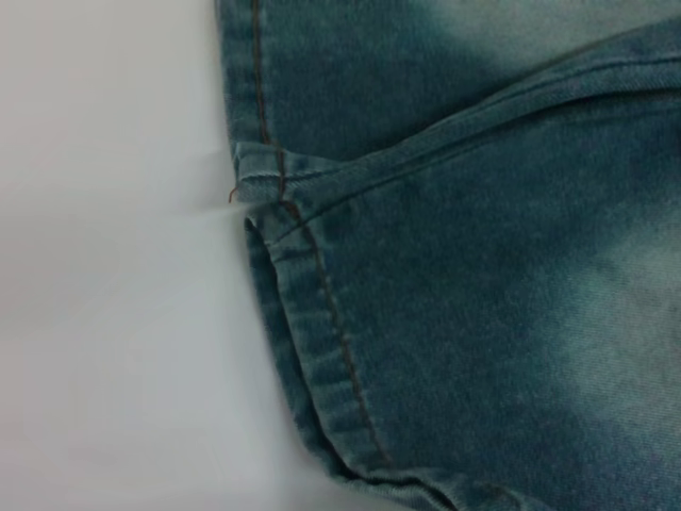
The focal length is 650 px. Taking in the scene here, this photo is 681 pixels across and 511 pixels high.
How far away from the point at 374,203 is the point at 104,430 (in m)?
0.118

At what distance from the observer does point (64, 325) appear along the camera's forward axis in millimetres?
222

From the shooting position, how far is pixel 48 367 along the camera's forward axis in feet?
0.719

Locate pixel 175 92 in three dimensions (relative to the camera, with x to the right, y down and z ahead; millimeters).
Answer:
(-58, -61, 238)

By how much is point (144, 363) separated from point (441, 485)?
0.106m

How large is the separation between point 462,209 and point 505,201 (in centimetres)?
1.5

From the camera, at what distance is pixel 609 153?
219mm

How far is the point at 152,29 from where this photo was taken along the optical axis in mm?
243

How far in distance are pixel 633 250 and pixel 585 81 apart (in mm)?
62

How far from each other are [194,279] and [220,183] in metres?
0.036

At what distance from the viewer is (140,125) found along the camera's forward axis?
236mm

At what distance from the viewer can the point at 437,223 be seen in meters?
0.224

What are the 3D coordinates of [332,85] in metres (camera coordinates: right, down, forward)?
(0.000, -0.063, 0.237)

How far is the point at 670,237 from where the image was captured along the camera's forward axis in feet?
0.708

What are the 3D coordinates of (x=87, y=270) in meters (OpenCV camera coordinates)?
(-0.085, 0.004, 0.225)

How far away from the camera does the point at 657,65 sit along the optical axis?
18.7 cm

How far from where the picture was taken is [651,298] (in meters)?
0.216

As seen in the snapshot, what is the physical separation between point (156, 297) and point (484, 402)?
0.381 ft
